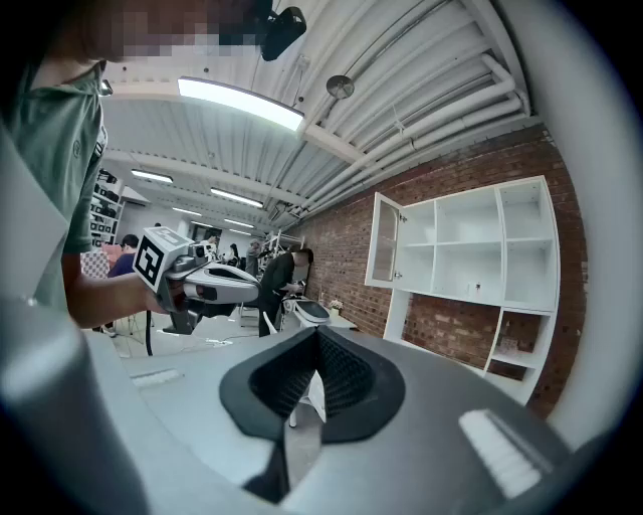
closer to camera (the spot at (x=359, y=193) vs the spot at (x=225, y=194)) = The spot at (x=359, y=193)
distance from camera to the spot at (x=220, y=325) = 2.49 m
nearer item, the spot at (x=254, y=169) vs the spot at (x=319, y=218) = The spot at (x=254, y=169)
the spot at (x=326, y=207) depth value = 3.29 m
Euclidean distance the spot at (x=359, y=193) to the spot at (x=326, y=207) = 1.05 m
